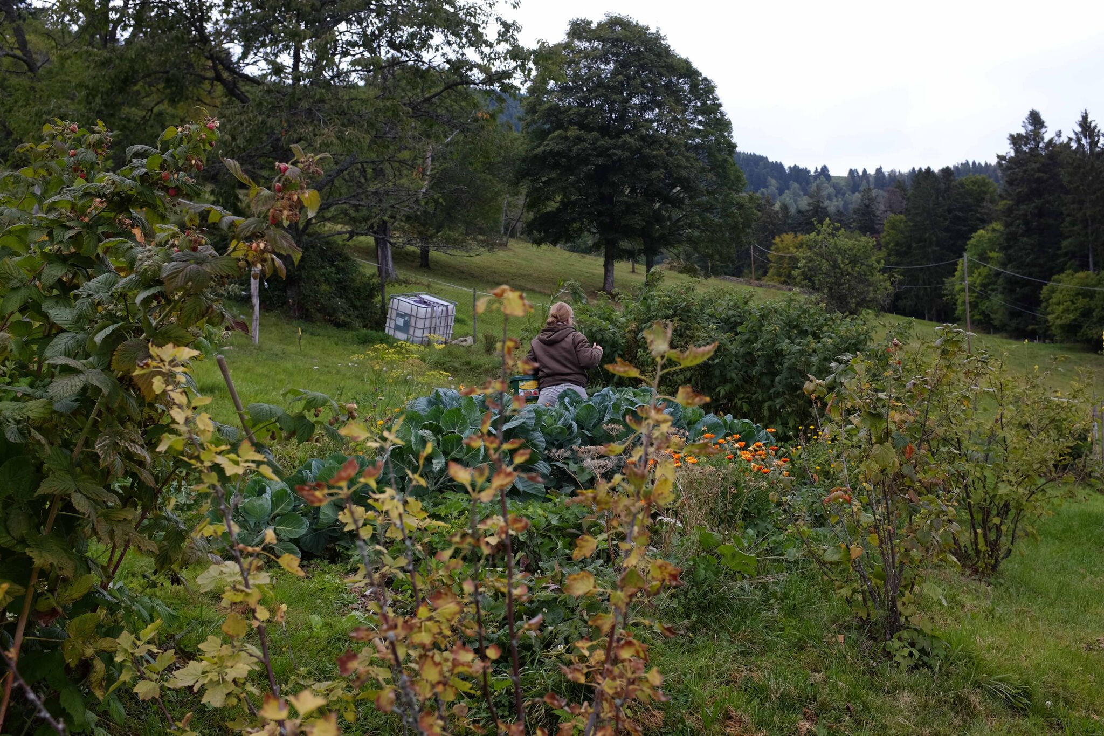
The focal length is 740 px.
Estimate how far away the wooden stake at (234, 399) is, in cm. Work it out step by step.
Edge pixels: (218, 354), (253, 444)
Physical size: about 26.4 cm
Size in the image = sqrt((253 - 218)^2 + (444 - 354)^2) = 97 px
Distance from the camera = focal length * physical size / size in the image = 740 * 26.4 / 97 = 201.4 cm
